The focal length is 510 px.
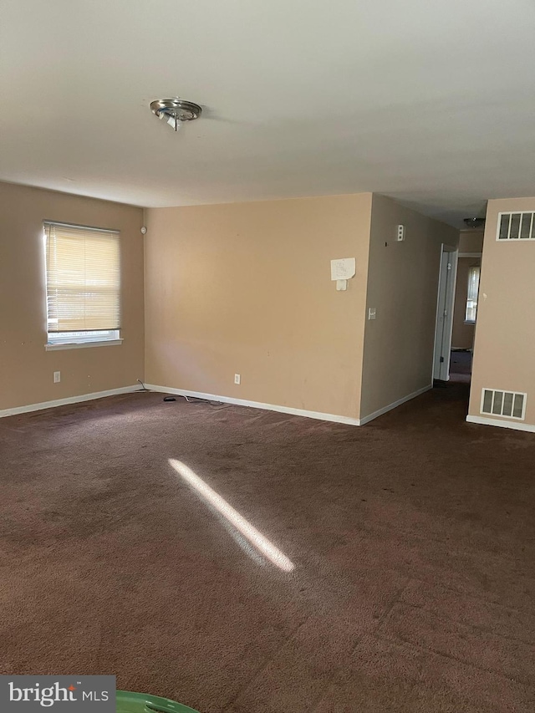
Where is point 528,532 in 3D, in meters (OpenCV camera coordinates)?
(1.55, 1.04, 3.01)

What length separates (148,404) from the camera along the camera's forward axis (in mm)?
5891

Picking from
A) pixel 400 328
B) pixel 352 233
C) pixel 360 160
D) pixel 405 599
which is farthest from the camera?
pixel 400 328

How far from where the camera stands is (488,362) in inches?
205

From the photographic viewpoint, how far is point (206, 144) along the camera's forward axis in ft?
10.7

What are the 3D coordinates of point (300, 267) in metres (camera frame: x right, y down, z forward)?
(0.35, -0.93, 5.36)

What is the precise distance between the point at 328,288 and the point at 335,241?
1.58 ft

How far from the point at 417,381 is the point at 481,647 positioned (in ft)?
16.0

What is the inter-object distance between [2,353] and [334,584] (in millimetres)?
4145

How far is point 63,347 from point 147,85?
12.6 ft

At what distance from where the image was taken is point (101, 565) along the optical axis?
2541mm

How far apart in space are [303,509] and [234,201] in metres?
3.60

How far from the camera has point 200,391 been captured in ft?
20.6

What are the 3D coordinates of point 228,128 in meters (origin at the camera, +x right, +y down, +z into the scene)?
(-0.22, -1.31, 2.92)

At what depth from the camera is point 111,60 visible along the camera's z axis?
2.13 m

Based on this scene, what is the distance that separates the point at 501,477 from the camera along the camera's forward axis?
3.85 meters

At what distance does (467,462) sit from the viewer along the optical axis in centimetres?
416

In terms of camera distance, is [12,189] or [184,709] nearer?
[184,709]

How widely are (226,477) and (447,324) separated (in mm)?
4994

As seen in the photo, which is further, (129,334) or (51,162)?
(129,334)

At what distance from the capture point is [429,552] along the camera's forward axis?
108 inches

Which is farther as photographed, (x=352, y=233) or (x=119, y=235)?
(x=119, y=235)

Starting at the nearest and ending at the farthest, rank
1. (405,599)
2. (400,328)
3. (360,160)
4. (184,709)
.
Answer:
(184,709), (405,599), (360,160), (400,328)
